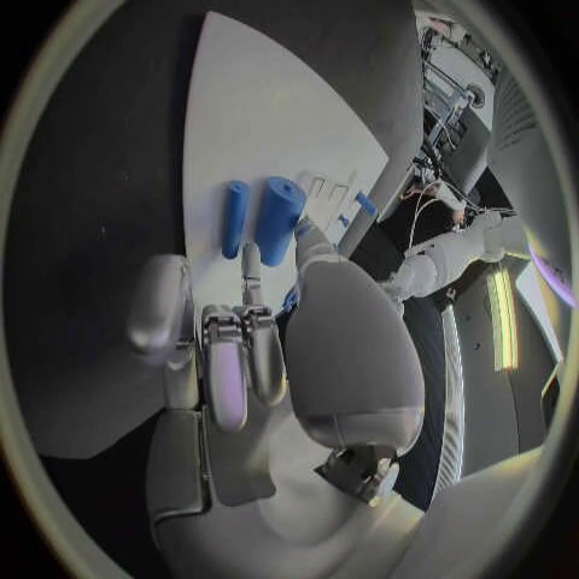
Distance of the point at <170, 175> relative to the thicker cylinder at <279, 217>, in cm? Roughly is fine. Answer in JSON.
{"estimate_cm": 8}
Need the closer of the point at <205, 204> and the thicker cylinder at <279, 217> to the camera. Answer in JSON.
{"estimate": "point at <205, 204>"}
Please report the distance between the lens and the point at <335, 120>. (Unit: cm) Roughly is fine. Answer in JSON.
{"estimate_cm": 12}
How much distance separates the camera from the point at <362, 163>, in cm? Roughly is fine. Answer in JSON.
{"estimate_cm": 21}
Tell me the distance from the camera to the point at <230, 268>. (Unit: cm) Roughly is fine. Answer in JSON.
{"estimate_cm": 16}
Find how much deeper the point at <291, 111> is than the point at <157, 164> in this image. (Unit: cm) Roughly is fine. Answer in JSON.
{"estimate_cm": 3}
